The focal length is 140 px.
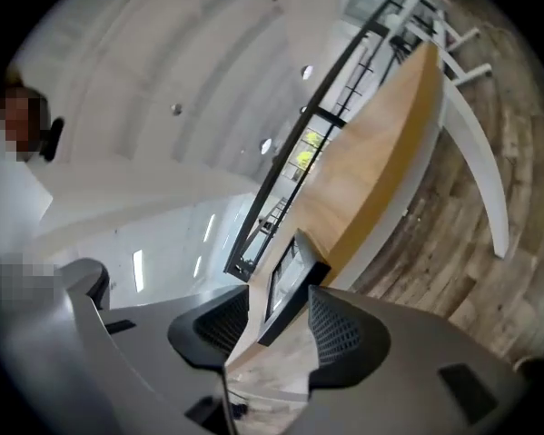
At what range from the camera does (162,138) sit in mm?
2272

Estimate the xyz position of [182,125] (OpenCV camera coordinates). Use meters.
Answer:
(-2.122, -2.154, 2.545)

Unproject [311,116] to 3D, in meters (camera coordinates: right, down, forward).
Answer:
(0.282, -0.736, 0.847)

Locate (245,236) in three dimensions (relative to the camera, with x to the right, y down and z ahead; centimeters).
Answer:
(-22.3, 16.2, 114.3)

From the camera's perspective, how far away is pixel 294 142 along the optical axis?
90.6cm

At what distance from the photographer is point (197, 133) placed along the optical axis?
3109mm

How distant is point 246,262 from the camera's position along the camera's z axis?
4.069 feet

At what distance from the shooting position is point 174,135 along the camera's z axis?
2536mm

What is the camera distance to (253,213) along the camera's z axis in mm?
1079

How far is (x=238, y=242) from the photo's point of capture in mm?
1162

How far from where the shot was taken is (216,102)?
2954 millimetres

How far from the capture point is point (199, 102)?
2.524 meters

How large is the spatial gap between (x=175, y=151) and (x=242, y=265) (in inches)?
132.65
